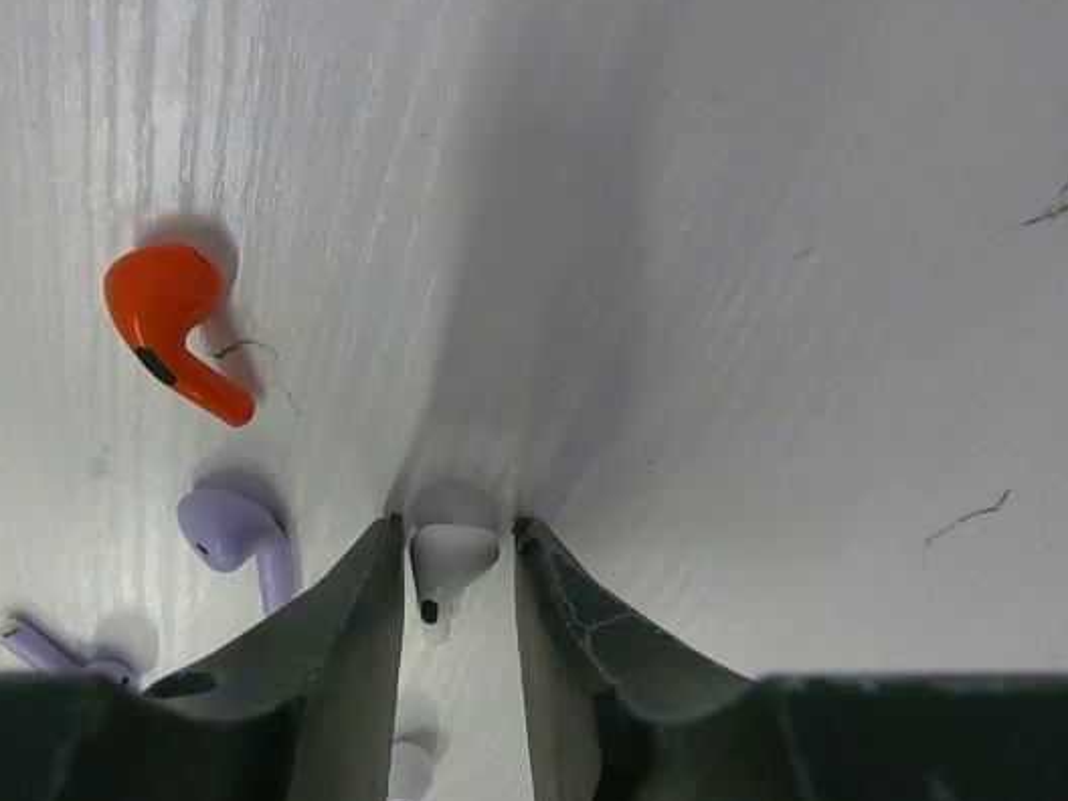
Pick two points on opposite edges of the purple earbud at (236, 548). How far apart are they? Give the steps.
Real size ~ 1.3 cm
Edge pixels: (216, 569), (271, 514)
Size in pixels = sqrt((271 - 216)**2 + (569 - 514)**2) = 78 px
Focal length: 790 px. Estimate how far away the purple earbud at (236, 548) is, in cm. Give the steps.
Distance = focal length * real size / size in pixels = 790 * 1.3 / 78 = 13.2 cm
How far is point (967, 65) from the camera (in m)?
0.102
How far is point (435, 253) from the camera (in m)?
0.118
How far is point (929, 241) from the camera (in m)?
0.116
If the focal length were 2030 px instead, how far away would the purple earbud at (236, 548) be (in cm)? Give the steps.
Distance = focal length * real size / size in pixels = 2030 * 1.3 / 78 = 33.8 cm
